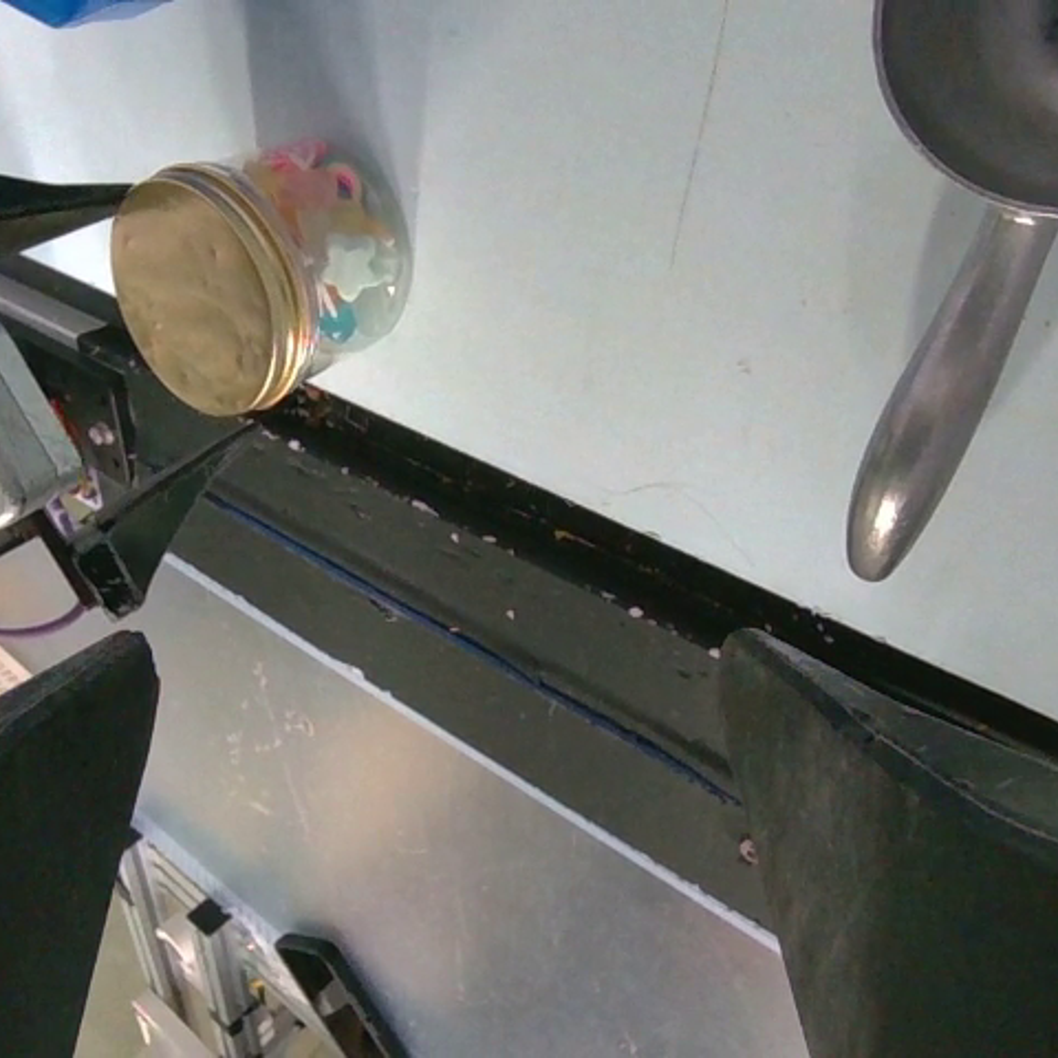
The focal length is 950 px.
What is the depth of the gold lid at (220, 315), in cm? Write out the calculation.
Physical size ≈ 8.2 cm
Endpoints: (152, 177), (266, 406)
Size in the image = sqrt((266 - 152)^2 + (406 - 177)^2) = 256 px
Depth = focal length * physical size / size in the image = 950 * 8.2 / 256 = 30.4 cm
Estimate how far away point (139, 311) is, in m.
0.342
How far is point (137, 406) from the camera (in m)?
0.517
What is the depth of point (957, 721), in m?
0.296
